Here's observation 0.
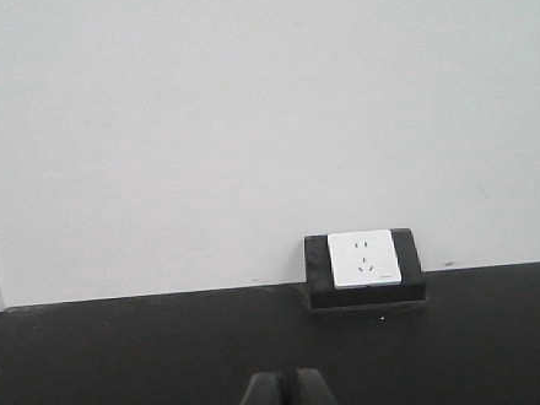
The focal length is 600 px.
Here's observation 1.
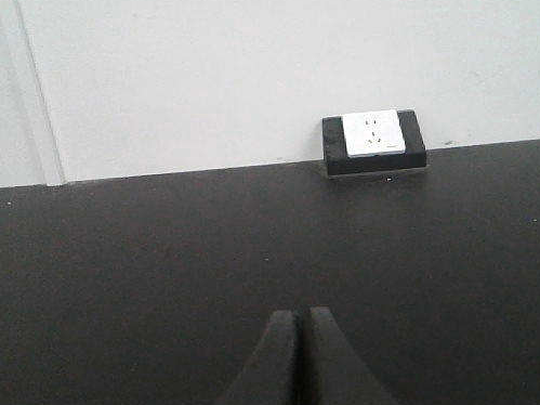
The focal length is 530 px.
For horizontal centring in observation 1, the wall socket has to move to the left.
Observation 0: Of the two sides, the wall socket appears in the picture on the right.
